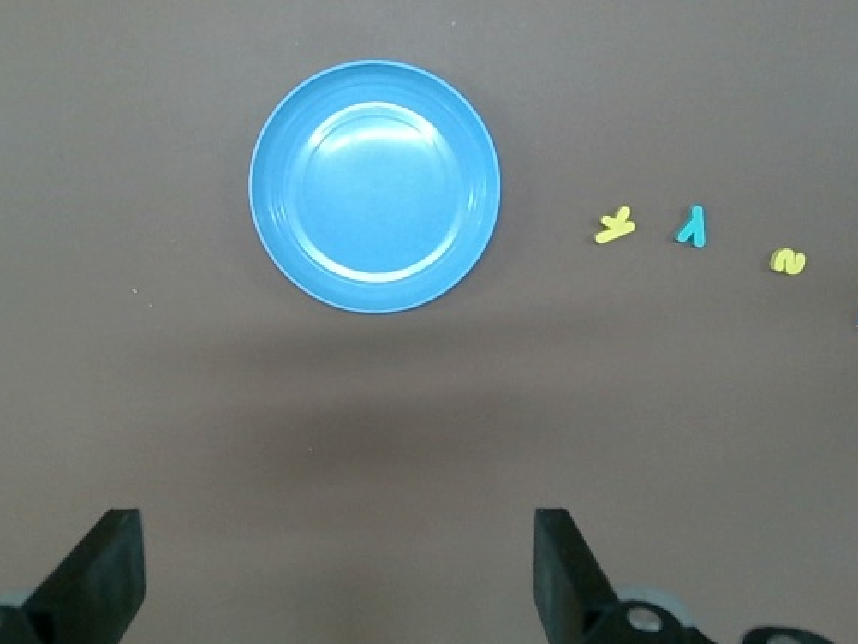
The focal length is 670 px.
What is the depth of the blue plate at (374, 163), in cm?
52.4
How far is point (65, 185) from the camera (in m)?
0.546
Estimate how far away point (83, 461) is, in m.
0.580
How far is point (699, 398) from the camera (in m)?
0.567
